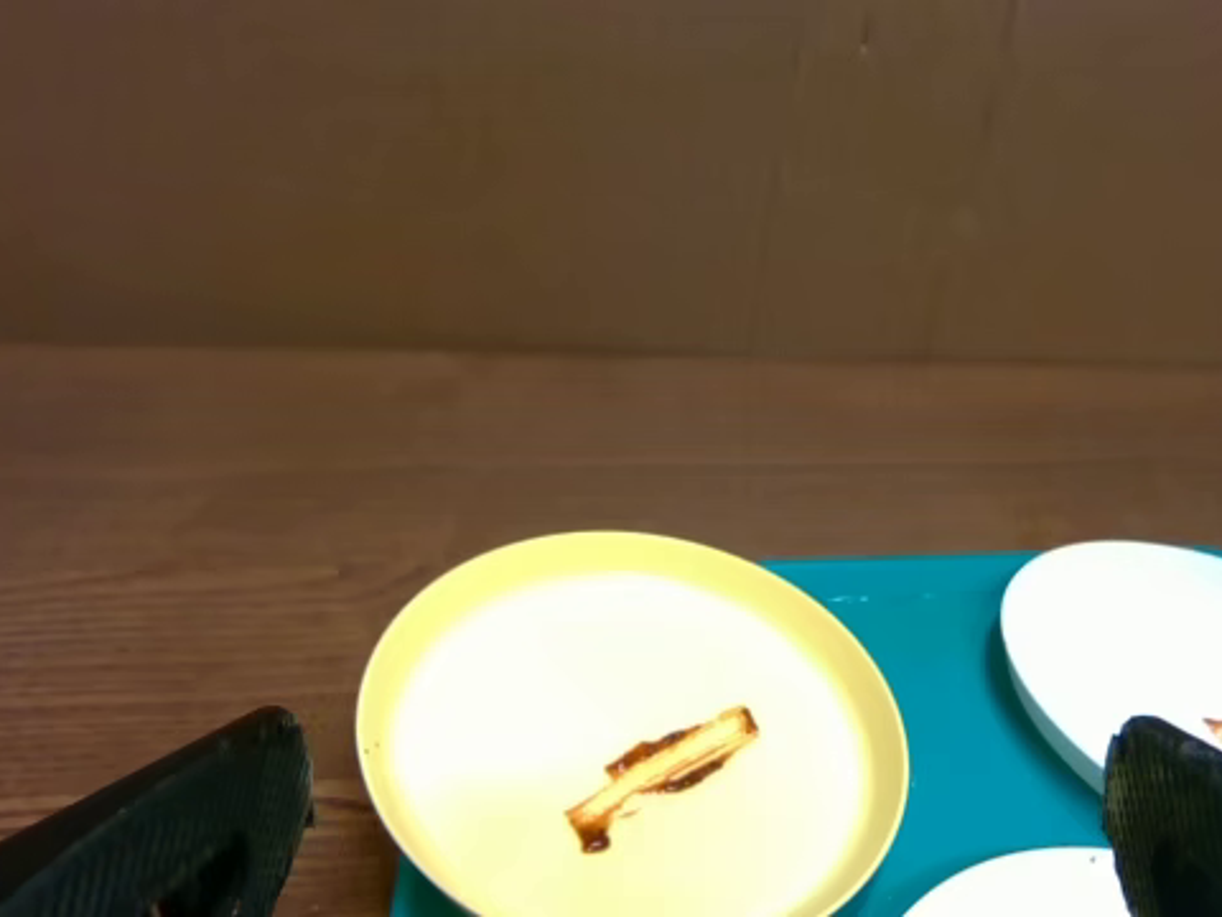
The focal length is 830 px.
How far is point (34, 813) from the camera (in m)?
0.258
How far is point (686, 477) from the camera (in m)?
0.475
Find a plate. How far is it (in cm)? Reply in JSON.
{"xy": [599, 635], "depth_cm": 33.0}
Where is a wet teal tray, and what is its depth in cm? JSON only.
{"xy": [1001, 801], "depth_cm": 29.4}
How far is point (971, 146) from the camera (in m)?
0.575
